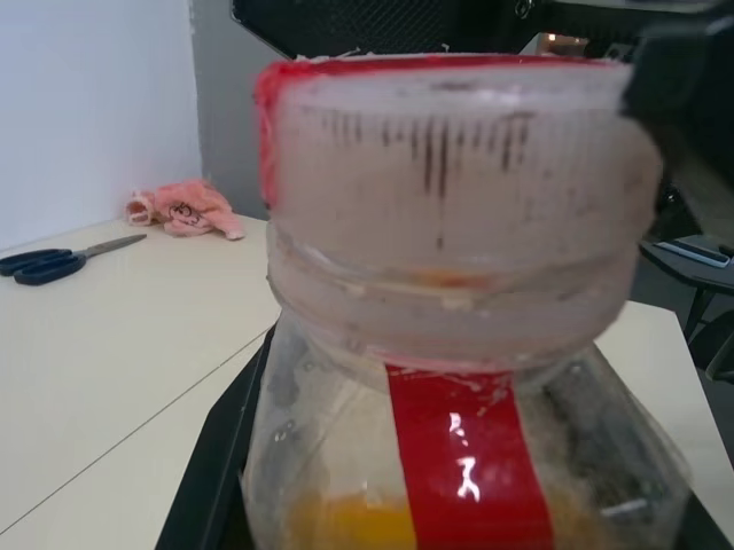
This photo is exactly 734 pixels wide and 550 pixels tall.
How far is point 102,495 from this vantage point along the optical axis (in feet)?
0.872

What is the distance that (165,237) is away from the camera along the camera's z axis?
0.661 metres

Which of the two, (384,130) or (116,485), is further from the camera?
(116,485)

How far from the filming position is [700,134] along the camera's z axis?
4.5 centimetres

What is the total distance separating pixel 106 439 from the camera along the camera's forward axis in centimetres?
30.4

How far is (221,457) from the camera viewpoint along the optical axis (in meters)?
0.063

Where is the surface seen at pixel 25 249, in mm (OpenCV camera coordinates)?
(-449, -36, 579)

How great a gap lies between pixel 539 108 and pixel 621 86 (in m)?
0.010

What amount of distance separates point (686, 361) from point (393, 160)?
0.518 m

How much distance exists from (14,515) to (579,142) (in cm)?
33.5

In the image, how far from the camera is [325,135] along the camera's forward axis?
0.203 feet

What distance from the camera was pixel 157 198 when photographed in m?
0.665

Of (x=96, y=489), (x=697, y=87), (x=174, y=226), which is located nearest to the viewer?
(x=697, y=87)

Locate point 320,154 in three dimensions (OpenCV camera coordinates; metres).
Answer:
(-0.007, -0.017, 0.064)

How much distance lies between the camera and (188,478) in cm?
6.3

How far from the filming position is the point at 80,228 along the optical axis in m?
0.659

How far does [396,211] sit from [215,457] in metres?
0.043

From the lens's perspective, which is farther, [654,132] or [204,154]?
[204,154]

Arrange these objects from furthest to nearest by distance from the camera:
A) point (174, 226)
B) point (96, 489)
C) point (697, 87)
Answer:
1. point (174, 226)
2. point (96, 489)
3. point (697, 87)

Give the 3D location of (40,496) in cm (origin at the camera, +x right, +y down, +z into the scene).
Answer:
(-19.4, 13.0, 26.2)

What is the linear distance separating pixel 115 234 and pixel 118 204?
78 mm

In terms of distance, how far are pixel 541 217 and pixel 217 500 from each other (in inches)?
2.27

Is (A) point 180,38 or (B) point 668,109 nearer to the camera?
(B) point 668,109
